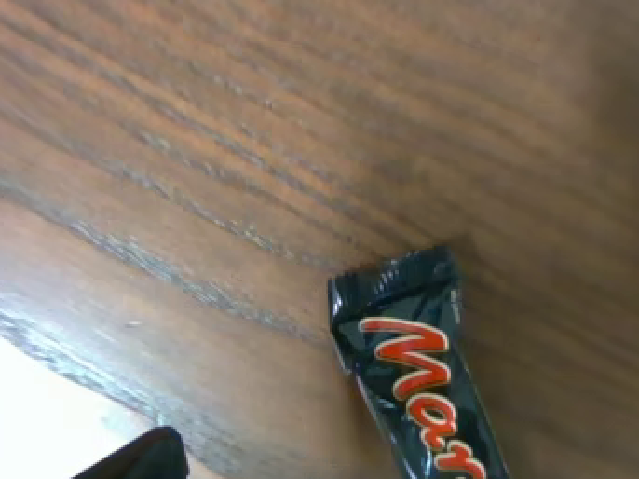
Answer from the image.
The scene depth at point (x=265, y=386) is 15 cm.
Point (x=395, y=166) is at a depth of 16 cm.
Point (x=407, y=164) has a depth from the camera of 16 cm.
Point (x=630, y=99) has a depth from the camera of 16 cm.
The photo places point (x=332, y=338) at a depth of 15 cm.
Along the camera's viewing axis, point (x=606, y=0) is 16 cm out.
Going straight from point (x=395, y=166) to point (x=332, y=338) covers 5 cm.
